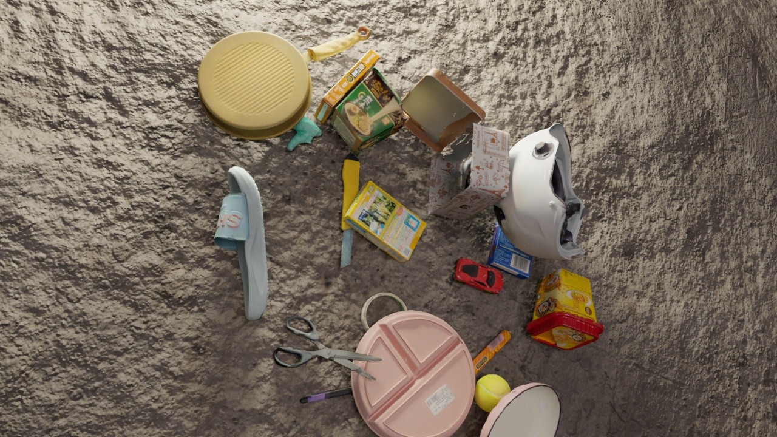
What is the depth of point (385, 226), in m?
0.998
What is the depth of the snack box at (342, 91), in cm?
104.7
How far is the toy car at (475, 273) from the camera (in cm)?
106.9
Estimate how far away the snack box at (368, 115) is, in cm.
103.1
